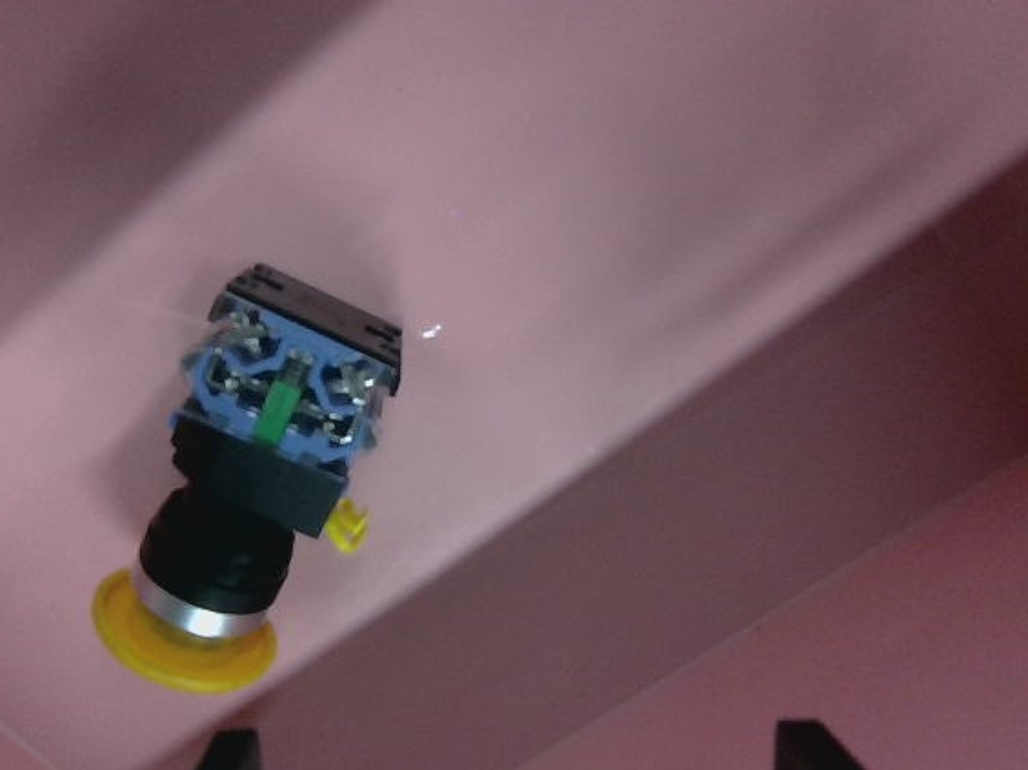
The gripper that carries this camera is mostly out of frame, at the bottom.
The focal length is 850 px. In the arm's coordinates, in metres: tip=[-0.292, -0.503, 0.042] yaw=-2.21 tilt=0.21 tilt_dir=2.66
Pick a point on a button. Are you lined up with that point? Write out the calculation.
Button: pixel (255, 481)
Going straight down, the gripper lands at: (494, 629)
Gap right in the image ≈ -0.045 m
Gap up in the image ≈ 0.051 m
Image right, in the arm's axes = (cos(yaw), sin(yaw)) = (cos(-2.21), sin(-2.21)) = (-0.597, -0.803)
Image up, in the arm's axes = (-sin(yaw), cos(yaw)) = (0.803, -0.597)
Move = gap right × image right + gap up × image up = -0.045 × (-0.597, -0.803) + 0.051 × (0.803, -0.597) = (0.068, 0.006) m
Target = tip + move = (-0.292, -0.503) + (0.068, 0.006) = (-0.224, -0.497) m
Length of the move = √(0.068² + 0.006²) = 0.068 m
Lined up (within 0.02 m)? 0.068 ≥ 0.02, so no
